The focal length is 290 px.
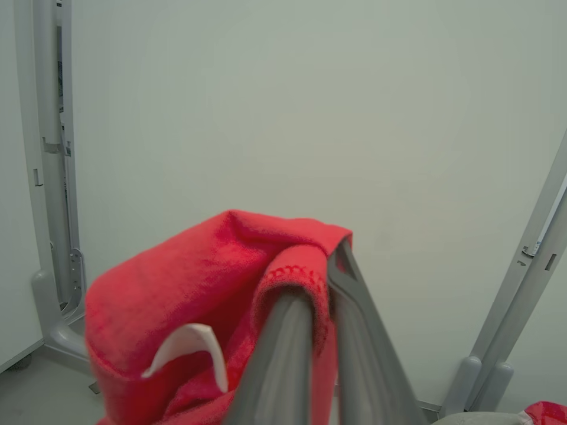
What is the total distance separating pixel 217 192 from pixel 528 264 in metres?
0.64

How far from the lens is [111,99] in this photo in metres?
0.62

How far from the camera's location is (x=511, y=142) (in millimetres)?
454

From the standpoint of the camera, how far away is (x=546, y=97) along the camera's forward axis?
421 mm

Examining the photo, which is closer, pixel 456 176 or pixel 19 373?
pixel 456 176

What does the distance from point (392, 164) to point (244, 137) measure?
0.941 ft

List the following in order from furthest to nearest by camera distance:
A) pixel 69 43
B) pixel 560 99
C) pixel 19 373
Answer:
pixel 19 373 → pixel 69 43 → pixel 560 99

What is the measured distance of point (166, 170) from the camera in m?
0.64

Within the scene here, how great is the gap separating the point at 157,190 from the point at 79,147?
0.21 meters

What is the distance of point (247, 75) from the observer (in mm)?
533

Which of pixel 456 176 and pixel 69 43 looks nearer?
pixel 456 176

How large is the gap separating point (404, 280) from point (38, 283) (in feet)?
2.48

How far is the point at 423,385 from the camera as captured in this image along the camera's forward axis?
0.62 m

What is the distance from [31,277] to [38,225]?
10.9 cm

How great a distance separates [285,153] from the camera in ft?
1.84

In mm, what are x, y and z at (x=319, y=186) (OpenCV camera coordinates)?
(72, -50, 564)

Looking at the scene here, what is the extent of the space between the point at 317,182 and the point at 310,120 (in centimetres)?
11.7

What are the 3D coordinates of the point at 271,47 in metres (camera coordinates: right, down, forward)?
(-0.019, -0.289, 0.506)

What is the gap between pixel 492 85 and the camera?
0.44 m

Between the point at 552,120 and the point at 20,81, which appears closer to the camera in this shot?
the point at 552,120

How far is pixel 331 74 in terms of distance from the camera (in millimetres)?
495

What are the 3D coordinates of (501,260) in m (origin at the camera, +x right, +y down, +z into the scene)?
(0.419, 0.093, 0.511)

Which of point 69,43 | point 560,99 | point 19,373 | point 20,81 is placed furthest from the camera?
point 19,373
